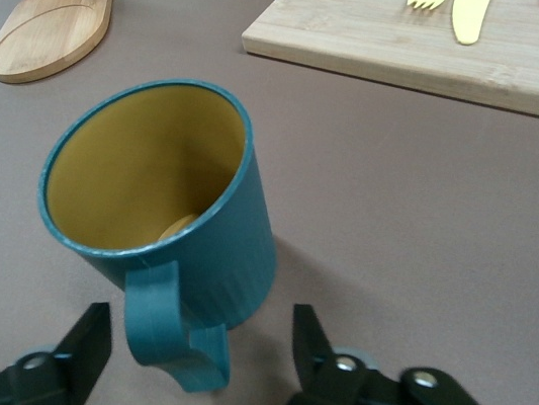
the cup seen at (152, 190) vs the handle seen at (194, 356) closer to fingers = The handle.
